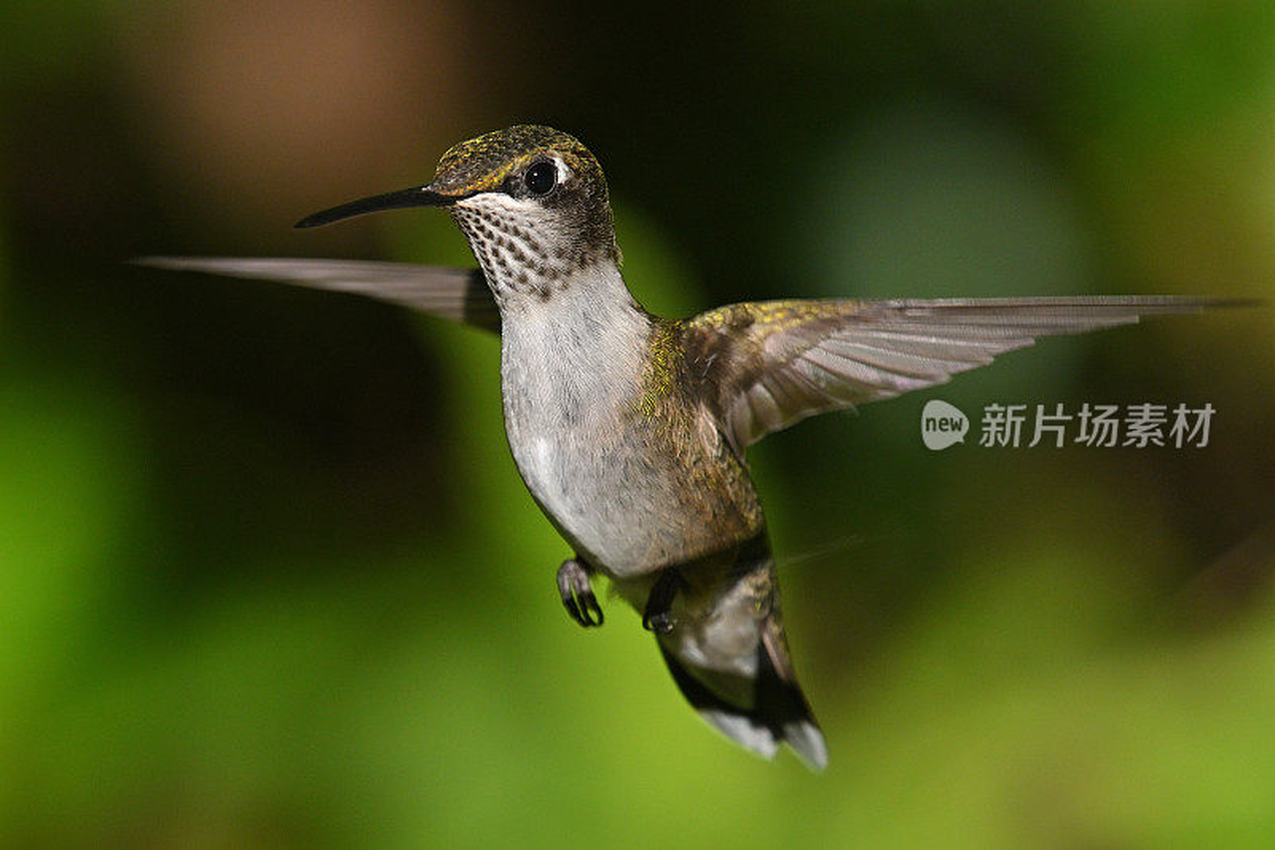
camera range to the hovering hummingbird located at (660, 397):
17.7 centimetres
